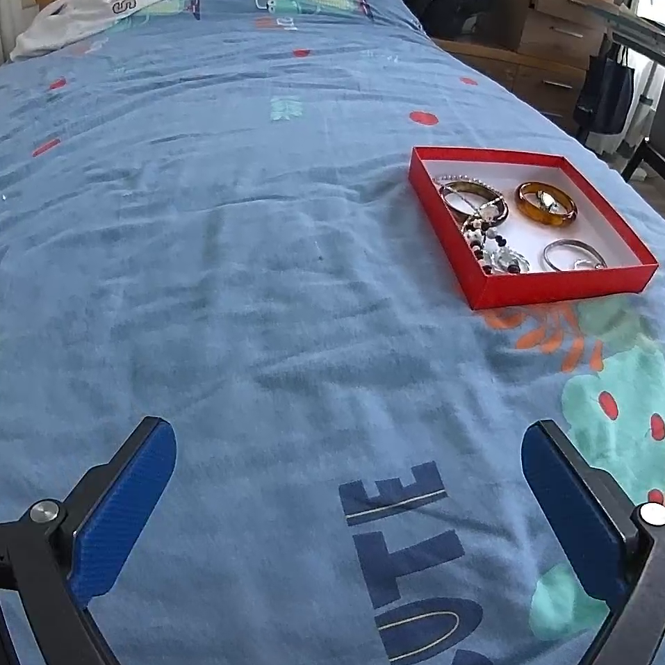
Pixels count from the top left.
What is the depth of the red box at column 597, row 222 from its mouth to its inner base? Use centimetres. 3
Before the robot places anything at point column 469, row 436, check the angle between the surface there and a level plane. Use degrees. 0
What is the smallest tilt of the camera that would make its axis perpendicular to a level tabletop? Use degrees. 38
